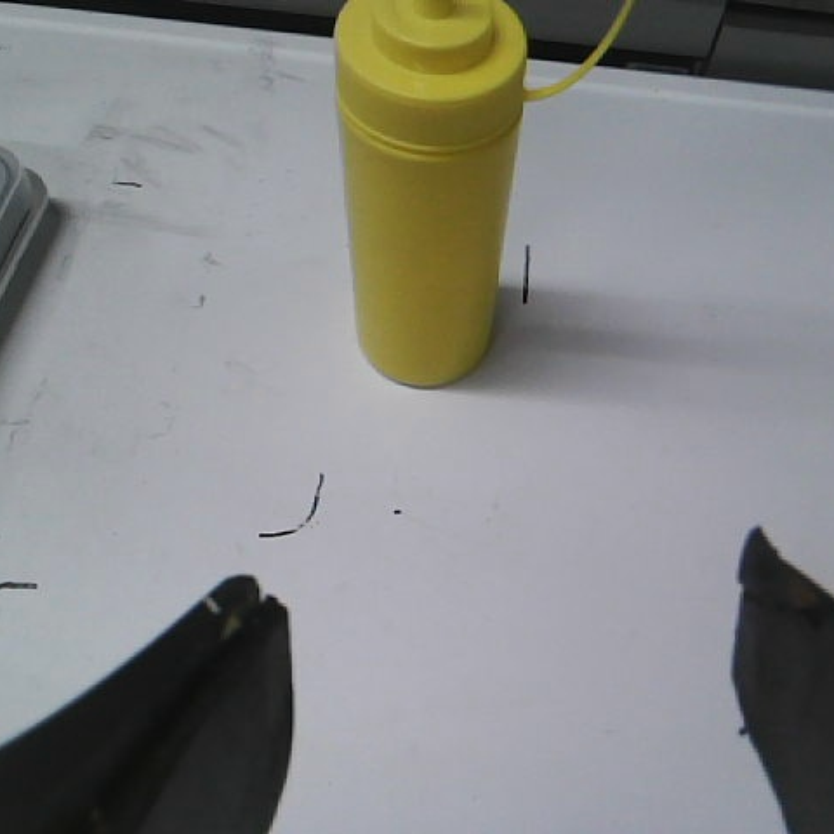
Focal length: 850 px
[request] how far is the yellow seasoning bottle off the gripper centerline, left or right?
(A) left by 0.02 m
(B) right by 0.02 m
[reply] A
[request] Along the approach axis only, how far from the fingertips to the yellow seasoning bottle?
(A) 0.18 m
(B) 0.31 m
[reply] A
[request] Robot, how far up or down in your own frame do you need to shift to line up with the yellow seasoning bottle?
(A) up by 0.07 m
(B) down by 0.07 m
[reply] A
